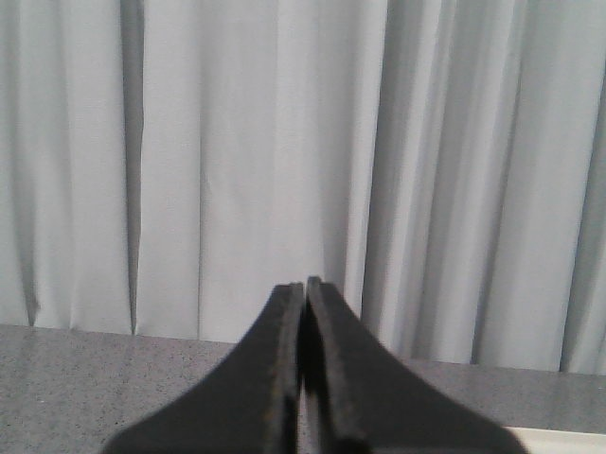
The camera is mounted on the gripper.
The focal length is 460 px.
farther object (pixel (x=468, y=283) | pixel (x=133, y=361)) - Pixel (x=468, y=283)
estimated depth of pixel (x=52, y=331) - 649 millimetres
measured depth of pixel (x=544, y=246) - 696 millimetres
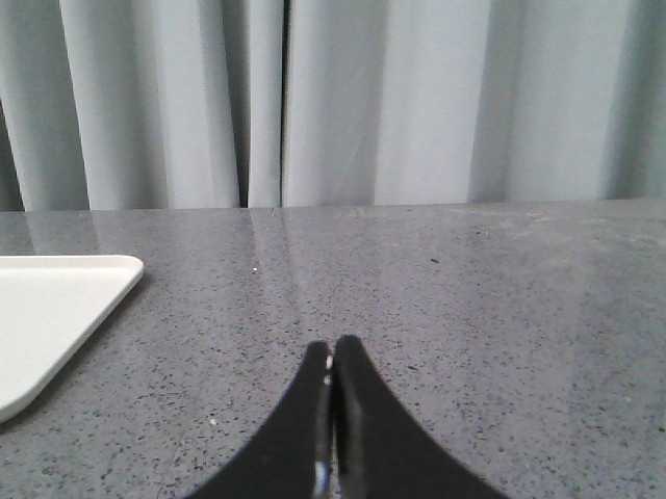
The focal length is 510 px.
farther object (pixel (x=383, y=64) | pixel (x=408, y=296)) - Pixel (x=383, y=64)
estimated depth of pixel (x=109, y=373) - 310 millimetres
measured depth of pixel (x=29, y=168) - 646 millimetres
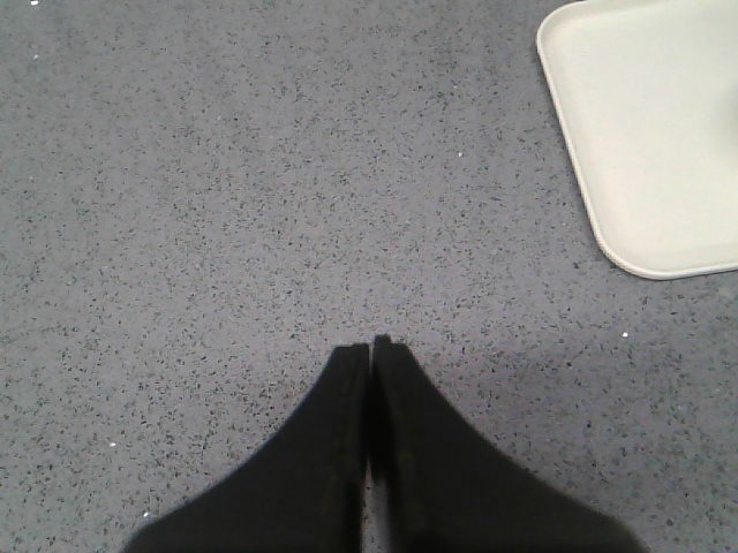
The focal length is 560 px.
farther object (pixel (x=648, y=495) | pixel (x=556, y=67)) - Pixel (x=556, y=67)
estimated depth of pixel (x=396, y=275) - 357 millimetres
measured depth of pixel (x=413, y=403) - 93 millimetres
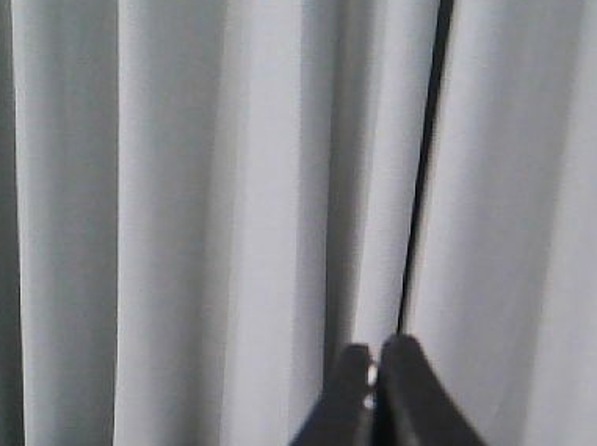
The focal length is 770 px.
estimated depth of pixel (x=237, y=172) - 666 millimetres
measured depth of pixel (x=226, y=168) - 677 millimetres
